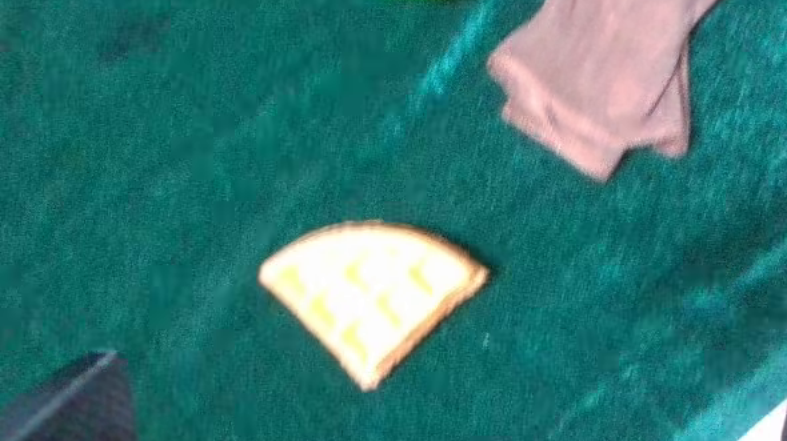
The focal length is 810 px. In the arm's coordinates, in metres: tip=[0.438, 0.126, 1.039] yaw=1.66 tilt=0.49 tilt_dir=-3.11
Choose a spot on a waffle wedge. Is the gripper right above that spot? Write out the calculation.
Waffle wedge: at (374, 295)
Where the gripper would land: (422, 313)
Offset right in the picture ≈ -0.025 m
Offset up in the picture ≈ 0.009 m
Picture right, in the arm's axes = (cos(yaw), sin(yaw)) = (cos(1.66), sin(1.66)) = (-0.089, 0.996)
Picture up, in the arm's axes = (-sin(yaw), cos(yaw)) = (-0.996, -0.089)
Move = offset right · picture right + offset up · picture up = -0.025 · (-0.089, 0.996) + 0.009 · (-0.996, -0.089) = (-0.007, -0.026) m
Goal = tip + move = (0.438, 0.126) + (-0.007, -0.026) = (0.431, 0.100) m
Distance to move = √((-0.007)² + (-0.026)²) = 0.027 m
Lined up (within 0.02 m)? 0.027 ≥ 0.02, so no
